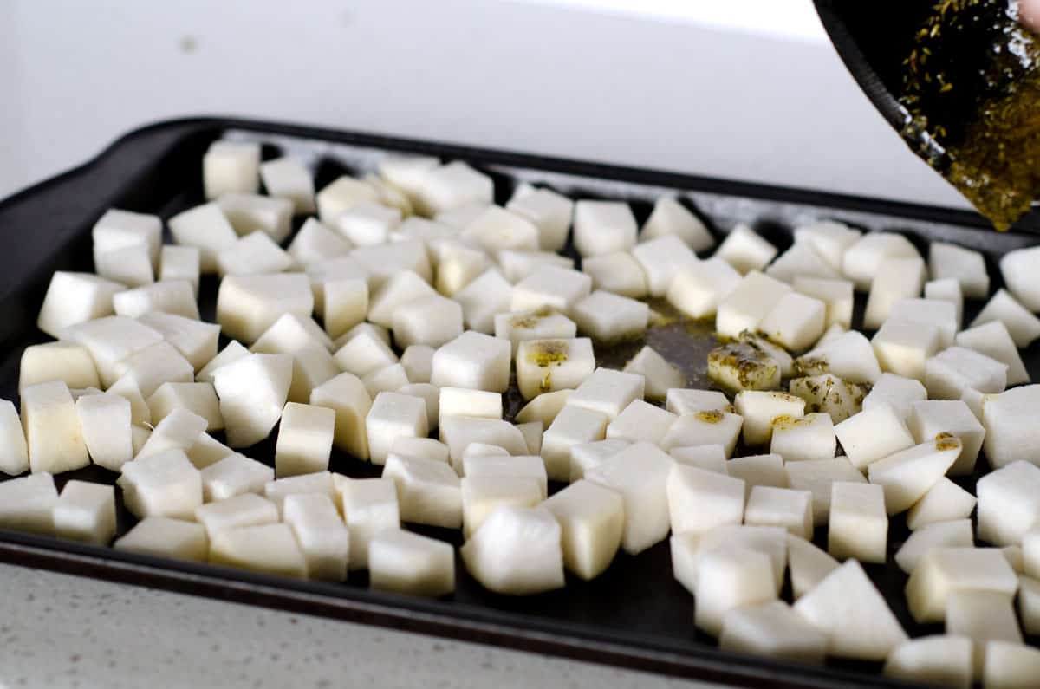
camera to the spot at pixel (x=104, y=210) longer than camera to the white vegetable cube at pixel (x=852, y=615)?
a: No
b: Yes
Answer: b
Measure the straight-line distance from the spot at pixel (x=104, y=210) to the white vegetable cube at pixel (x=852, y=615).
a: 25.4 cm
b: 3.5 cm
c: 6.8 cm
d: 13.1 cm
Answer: a
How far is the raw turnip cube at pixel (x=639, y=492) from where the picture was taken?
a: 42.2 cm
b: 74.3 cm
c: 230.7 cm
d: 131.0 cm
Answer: a
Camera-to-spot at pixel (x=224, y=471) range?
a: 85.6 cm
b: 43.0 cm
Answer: b
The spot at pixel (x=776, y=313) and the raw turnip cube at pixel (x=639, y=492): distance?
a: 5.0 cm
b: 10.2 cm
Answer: b
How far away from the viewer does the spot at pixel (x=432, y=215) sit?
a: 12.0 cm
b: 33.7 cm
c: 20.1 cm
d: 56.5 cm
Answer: d
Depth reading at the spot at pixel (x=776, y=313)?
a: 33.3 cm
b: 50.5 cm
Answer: b
